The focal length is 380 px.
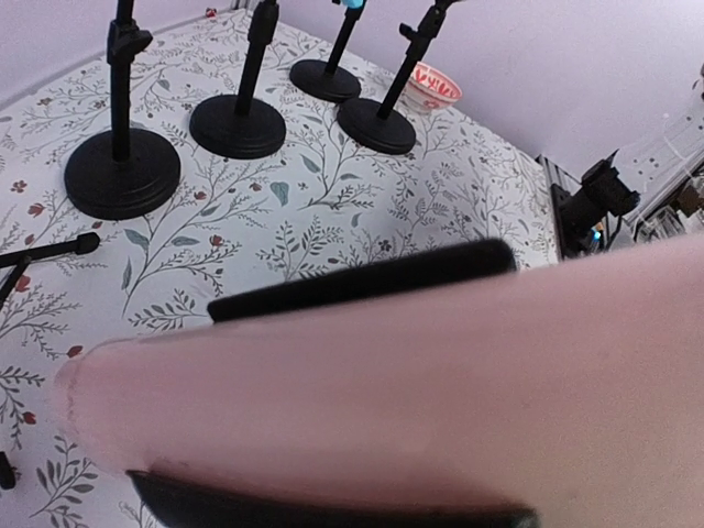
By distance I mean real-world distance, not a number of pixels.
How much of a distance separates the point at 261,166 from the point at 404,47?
1.584 ft

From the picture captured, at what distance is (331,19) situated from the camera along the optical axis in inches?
26.26

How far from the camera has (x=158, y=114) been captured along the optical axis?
1.190 ft

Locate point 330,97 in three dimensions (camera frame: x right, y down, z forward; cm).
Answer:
(-2.5, -22.8, 49.6)

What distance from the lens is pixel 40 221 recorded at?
0.239m

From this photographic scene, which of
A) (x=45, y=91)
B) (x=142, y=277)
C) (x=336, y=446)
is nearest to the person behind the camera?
(x=336, y=446)

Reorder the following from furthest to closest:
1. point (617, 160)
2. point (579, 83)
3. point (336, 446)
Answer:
point (579, 83), point (617, 160), point (336, 446)

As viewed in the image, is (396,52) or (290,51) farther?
(396,52)

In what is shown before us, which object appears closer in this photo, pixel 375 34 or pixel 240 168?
pixel 240 168

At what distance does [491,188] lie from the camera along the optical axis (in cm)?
51.9

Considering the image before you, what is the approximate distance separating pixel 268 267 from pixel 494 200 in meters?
0.351

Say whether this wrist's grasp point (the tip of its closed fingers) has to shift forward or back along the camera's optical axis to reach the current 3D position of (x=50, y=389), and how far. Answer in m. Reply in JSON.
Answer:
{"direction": "forward", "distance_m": 0.085}

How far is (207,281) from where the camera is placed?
27.3 centimetres

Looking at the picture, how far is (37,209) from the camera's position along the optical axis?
0.799 feet

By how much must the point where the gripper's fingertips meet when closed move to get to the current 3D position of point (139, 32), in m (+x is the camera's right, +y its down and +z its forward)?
(-0.140, -0.203, 0.099)

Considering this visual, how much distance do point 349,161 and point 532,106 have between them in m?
0.480

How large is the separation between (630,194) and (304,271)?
47.1 centimetres

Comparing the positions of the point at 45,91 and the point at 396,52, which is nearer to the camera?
the point at 45,91

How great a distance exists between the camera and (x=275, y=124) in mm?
398

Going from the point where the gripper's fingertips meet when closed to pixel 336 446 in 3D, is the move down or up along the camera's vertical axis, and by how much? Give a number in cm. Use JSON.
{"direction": "up", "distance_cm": 2.4}

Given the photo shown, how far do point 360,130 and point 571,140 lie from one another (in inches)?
20.46

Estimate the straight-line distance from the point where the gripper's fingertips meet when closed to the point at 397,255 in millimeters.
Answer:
281

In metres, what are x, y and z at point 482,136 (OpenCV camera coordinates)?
(0.244, -0.223, 0.632)

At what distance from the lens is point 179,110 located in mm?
378

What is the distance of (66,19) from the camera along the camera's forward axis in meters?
0.329

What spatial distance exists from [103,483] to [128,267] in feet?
0.513

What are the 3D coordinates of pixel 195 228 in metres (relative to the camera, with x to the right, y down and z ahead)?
(-0.128, -0.026, 0.296)
